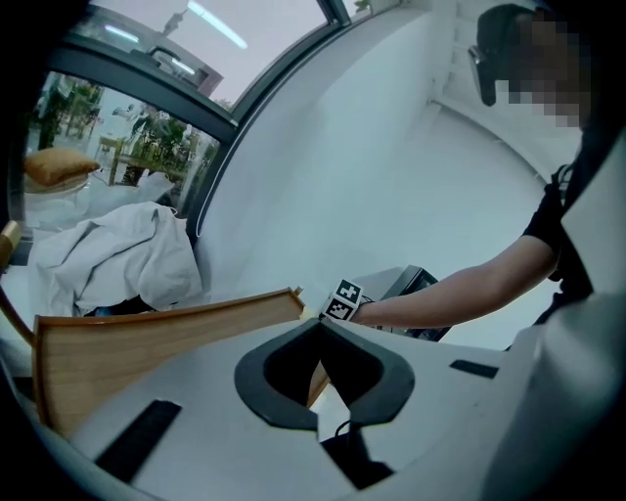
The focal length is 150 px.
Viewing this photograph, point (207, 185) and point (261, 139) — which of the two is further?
point (207, 185)

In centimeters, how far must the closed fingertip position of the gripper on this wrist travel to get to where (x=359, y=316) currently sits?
24.0

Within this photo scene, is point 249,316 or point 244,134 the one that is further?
point 244,134

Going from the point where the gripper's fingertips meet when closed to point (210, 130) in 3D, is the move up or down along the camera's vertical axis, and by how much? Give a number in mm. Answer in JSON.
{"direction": "up", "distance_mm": 474}

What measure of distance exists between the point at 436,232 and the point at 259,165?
4.389 feet

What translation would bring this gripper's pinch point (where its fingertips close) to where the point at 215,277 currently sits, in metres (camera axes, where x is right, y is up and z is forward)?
(-0.388, -0.057, 0.385)

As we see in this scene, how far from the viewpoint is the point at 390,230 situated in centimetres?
115.6

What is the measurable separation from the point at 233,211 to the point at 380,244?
3.627 ft

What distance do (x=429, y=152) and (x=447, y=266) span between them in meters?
1.039

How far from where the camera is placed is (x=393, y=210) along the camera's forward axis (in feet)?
3.757

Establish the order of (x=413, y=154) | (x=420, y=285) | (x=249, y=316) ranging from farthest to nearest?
(x=413, y=154) → (x=420, y=285) → (x=249, y=316)

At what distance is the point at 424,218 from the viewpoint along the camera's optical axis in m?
1.061

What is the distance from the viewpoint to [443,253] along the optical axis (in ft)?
3.293

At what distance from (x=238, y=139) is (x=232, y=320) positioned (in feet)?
1.969

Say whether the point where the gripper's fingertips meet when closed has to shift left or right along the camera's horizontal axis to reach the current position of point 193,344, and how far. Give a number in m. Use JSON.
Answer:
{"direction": "left", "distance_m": 0.235}

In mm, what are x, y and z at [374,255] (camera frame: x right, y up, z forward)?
(497, -62, 1203)

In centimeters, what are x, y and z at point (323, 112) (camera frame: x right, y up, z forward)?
(2.4, 42.6, 36.2)

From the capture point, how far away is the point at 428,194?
1037mm

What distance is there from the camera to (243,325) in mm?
307

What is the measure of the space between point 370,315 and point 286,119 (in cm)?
59.3

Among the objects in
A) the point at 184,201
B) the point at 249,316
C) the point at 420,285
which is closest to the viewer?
the point at 249,316

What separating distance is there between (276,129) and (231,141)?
0.210 m

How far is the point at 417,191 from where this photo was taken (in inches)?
42.14

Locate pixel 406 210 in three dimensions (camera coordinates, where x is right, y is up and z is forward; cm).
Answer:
(76.4, 31.8, 110.9)

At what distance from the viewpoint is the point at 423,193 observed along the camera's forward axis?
1054 mm

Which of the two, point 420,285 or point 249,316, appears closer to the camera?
point 249,316

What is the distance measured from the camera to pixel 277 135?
381 millimetres
